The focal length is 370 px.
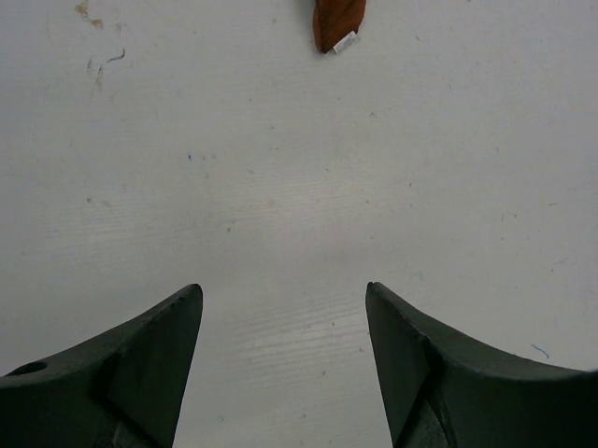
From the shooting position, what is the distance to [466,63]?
34.4cm

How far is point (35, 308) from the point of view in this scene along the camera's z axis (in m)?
0.248

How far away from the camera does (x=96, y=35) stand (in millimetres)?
268

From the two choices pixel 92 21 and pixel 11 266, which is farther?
pixel 92 21

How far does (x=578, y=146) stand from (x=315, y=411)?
36.9cm

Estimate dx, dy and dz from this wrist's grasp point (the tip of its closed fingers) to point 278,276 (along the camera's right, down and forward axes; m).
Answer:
(-0.013, 0.015, 0.142)

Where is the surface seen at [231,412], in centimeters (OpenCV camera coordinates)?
(-5.6, 14.1, 27.6)

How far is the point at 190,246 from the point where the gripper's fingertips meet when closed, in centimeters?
15.0

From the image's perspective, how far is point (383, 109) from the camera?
1.052 feet

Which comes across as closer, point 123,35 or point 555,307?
point 123,35

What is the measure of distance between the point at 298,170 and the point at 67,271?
18.5cm

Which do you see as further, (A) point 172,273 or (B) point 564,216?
(B) point 564,216

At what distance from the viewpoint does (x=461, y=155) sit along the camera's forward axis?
1.107 feet

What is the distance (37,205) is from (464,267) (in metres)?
0.347

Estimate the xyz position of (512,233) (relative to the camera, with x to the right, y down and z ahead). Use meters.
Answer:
(0.199, 0.006, 0.346)

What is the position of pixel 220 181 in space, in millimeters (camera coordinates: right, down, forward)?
(-66, -35, 283)

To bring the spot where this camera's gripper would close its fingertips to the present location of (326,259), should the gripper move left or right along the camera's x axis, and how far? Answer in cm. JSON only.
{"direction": "right", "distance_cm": 2.6}

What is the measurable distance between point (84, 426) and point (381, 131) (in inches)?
11.82

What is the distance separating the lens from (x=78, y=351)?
0.269ft

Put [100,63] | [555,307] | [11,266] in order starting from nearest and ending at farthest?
[11,266] < [100,63] < [555,307]

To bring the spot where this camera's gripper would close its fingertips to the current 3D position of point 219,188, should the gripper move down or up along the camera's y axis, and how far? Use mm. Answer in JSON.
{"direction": "up", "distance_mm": 55}

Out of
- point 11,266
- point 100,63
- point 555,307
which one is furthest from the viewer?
point 555,307

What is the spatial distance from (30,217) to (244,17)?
0.729 feet

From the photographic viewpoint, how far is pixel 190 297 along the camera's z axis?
130 mm

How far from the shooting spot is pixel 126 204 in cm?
26.6

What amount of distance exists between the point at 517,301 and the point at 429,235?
113 millimetres

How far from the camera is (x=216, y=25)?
0.949ft
